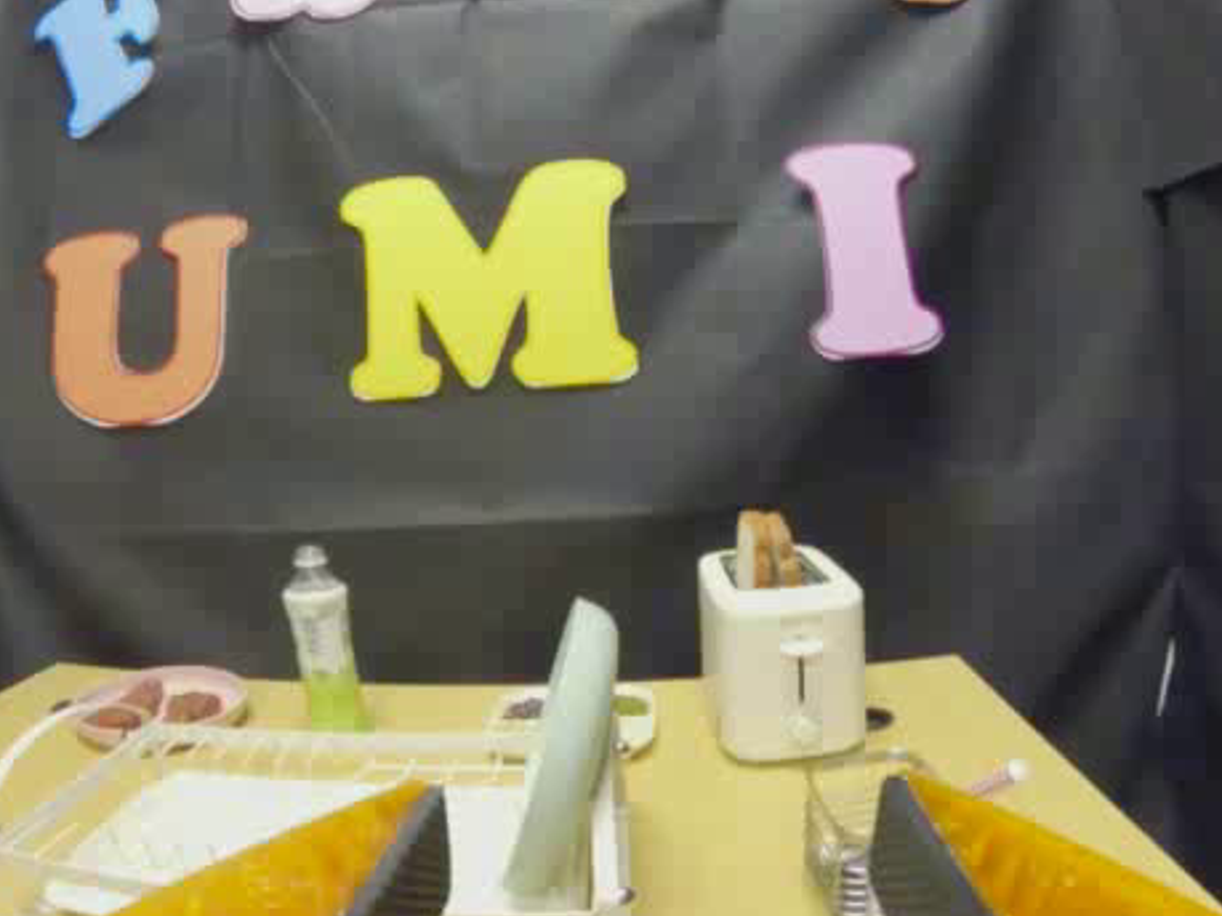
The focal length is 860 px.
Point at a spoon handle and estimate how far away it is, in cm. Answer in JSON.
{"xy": [1020, 770], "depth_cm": 58.1}
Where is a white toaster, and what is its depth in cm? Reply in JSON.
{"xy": [781, 653], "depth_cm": 67.2}
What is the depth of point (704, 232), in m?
1.014
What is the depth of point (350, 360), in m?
0.993
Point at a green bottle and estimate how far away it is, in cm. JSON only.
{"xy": [323, 645], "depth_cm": 74.4}
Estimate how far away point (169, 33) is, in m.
0.957
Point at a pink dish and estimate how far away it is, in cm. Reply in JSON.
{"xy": [155, 704], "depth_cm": 76.0}
